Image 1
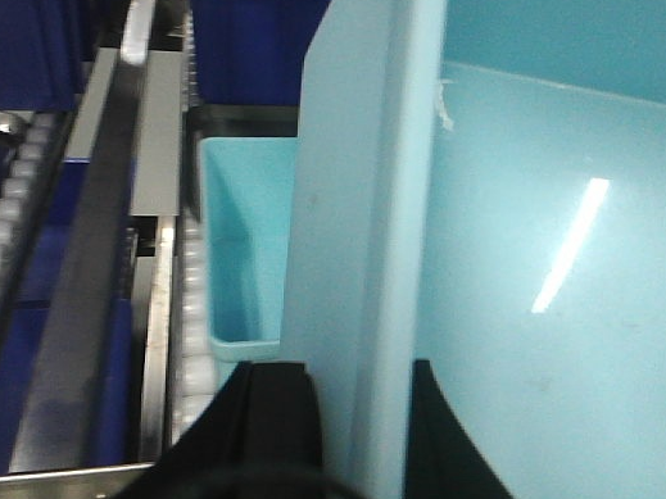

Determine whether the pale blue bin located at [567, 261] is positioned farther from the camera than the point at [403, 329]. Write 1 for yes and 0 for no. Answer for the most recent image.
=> 1
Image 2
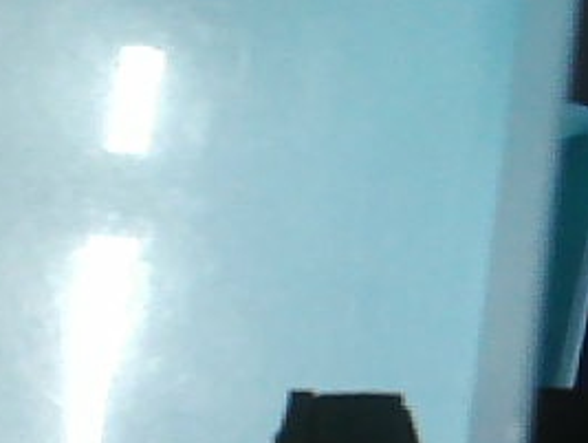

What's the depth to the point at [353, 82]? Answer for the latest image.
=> 8.2 in.
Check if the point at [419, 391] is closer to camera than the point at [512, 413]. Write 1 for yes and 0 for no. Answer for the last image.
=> 0
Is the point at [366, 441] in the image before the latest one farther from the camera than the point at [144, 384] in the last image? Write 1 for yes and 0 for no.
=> 0
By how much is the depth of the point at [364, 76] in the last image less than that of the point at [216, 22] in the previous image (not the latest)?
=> 19.7 in.
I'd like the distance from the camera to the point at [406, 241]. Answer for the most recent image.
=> 8.0 in.
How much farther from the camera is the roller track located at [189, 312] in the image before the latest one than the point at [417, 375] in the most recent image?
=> 12.8 in.
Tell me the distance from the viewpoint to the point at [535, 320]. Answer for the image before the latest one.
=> 7.8 in.
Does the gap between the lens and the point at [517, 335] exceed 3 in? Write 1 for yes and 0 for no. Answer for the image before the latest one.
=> 1
